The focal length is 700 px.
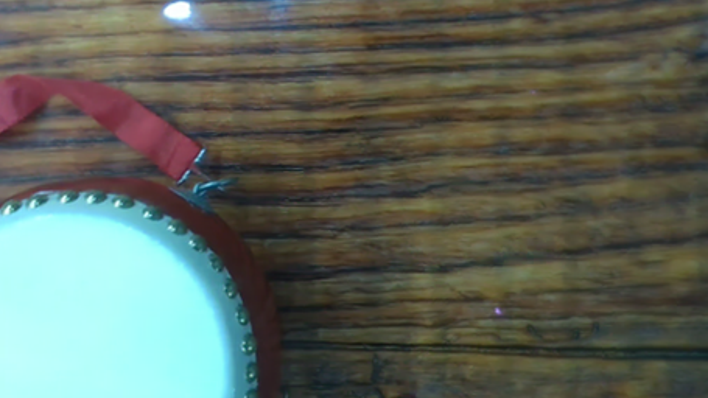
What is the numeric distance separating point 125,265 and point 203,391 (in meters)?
0.065

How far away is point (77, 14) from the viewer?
41.7cm

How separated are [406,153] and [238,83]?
0.362 ft

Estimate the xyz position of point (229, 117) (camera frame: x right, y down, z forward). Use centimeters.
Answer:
(-7.5, -5.0, 42.2)

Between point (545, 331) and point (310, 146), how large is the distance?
18.1cm

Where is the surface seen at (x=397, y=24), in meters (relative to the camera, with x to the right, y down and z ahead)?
(0.026, -0.106, 0.433)

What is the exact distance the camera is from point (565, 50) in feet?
1.443

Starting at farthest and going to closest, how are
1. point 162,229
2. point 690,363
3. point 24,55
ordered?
point 690,363 > point 24,55 > point 162,229

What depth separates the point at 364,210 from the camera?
16.82 inches

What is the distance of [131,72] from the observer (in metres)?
0.418

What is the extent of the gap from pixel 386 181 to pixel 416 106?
49mm

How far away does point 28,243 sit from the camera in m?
0.300

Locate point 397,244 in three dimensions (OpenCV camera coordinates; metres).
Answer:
(0.026, 0.028, 0.428)

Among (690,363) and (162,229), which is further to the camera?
(690,363)

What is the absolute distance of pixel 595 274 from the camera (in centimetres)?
43.7

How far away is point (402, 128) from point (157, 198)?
0.165m

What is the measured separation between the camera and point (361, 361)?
16.71 inches

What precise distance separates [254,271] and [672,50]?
0.290 m

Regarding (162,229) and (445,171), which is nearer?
(162,229)

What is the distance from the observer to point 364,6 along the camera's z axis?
43.1 centimetres

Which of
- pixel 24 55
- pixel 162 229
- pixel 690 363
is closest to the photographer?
pixel 162 229

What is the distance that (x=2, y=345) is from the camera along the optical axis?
0.973ft

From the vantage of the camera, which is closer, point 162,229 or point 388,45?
point 162,229
